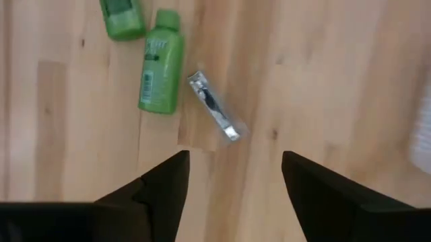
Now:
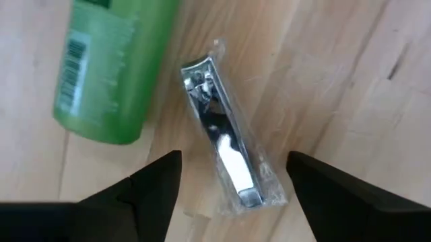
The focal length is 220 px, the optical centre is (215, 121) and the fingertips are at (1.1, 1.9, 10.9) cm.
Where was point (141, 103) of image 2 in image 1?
[174, 94]
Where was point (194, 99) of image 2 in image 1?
[195, 88]
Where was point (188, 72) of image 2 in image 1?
[190, 79]
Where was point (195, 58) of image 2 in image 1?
[192, 72]
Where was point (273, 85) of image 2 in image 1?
[229, 77]
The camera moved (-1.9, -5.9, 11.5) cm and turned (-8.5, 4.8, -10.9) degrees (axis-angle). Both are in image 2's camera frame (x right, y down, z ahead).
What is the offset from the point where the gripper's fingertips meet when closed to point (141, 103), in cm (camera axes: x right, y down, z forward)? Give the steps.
Same point in image 1: (174, 94)
Lens distortion: small
With the camera's turn undone = (174, 94) rotated by (8.5, -4.8, 10.9) degrees = (162, 50)
Shift in y = 50 - 103 = -53 px
Pixels from centre = 50 - 121 = -71 px
Depth = (focal length × move down - pixels from centre × move ahead) / shift = (220 × (-5.9) - (-71) × 11.5) / (-53) = (-1298 - (-816.5)) / (-53) = -481.5 / (-53) = 9.1 cm
Right of the camera = (x - centre x) × depth / focal length = (141 - 215) × 9.1 / 220 = -3.1 cm
Down from the camera = (y - centre y) × depth / focal length = (103 - 121) × 9.1 / 220 = -0.7 cm
From the fingertips = (right, down, depth) - fingertips = (-3.1, -0.7, 9.1) - (1.1, 1.9, 10.9) = (-4.2, -2.6, -1.8) cm
Between the fingers? no
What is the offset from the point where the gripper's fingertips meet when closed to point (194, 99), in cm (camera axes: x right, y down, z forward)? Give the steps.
Same point in image 1: (195, 88)
Lens distortion: small
With the camera's turn undone = (195, 88) rotated by (8.5, -4.8, 10.9) degrees = (185, 48)
Shift in y = 48 - 99 = -51 px
Pixels from centre = 48 - 121 = -73 px
Depth = (focal length × move down - pixels from centre × move ahead) / shift = (220 × (-5.9) - (-73) × 11.5) / (-51) = (-1298 - (-839.5)) / (-51) = -458.5 / (-51) = 9.0 cm
Right of the camera = (x - centre x) × depth / focal length = (194 - 215) × 9.0 / 220 = -0.9 cm
Down from the camera = (y - centre y) × depth / focal length = (99 - 121) × 9.0 / 220 = -0.9 cm
From the fingertips = (right, down, depth) - fingertips = (-0.9, -0.9, 9.0) - (1.1, 1.9, 10.9) = (-2.0, -2.8, -1.9) cm
Between the fingers? no
